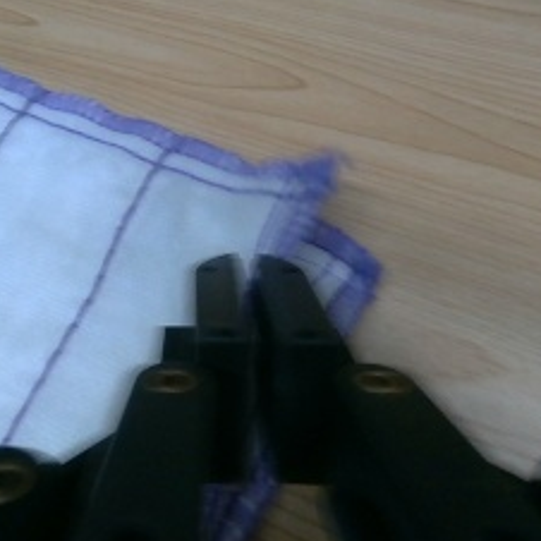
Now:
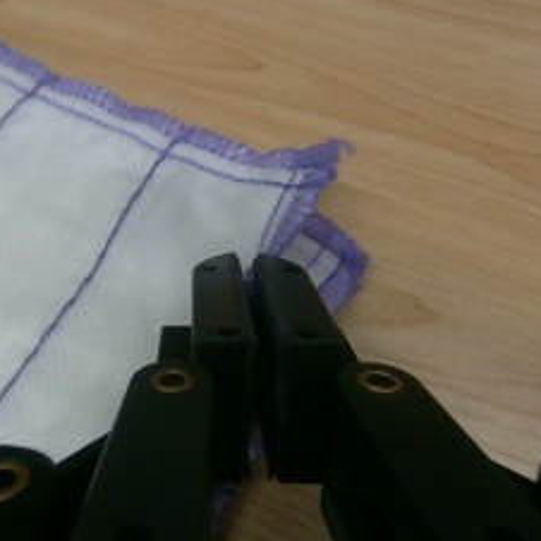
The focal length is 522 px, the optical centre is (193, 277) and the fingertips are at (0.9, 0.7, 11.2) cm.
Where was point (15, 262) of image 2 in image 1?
[20, 291]
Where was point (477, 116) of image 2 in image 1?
out of view
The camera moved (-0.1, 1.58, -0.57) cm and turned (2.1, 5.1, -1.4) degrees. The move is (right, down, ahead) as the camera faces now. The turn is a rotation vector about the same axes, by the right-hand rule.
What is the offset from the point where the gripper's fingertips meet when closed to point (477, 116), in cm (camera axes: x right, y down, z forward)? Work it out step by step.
Match in image 1: out of view, so can't triangulate
Depth ≈ 14.9 cm
Right of the camera = (x - centre x) · depth / focal length = (477 - 193) · 14.9 / 522 = 8.1 cm
Down from the camera = (y - centre y) · depth / focal length = (116 - 277) · 14.9 / 522 = -4.6 cm
Offset = (right, down, depth) - fingertips = (8.1, -4.6, 14.9) - (0.9, 0.7, 11.2) = (7.2, -5.3, 3.7) cm
Is that point where the fingertips would close? no
